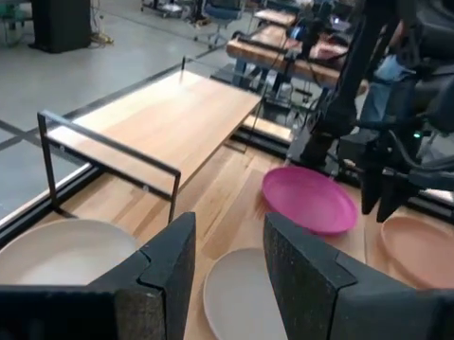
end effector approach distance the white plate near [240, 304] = 24 centimetres
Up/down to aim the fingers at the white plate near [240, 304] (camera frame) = down
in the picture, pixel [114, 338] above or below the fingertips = below
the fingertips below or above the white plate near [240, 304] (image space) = above
